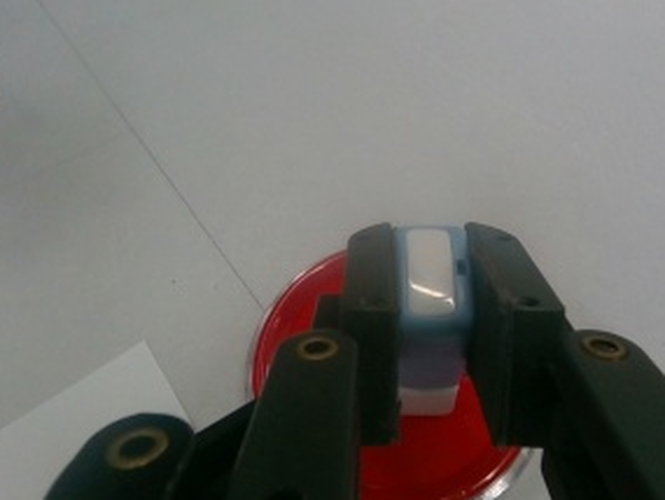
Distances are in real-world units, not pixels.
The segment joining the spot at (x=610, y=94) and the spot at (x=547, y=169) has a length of 5.6 centimeters.
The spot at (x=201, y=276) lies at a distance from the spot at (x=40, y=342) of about 5.1 centimeters.
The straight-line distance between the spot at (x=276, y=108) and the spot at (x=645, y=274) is 15.8 centimeters.
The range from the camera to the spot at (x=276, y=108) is 22.2 centimeters.
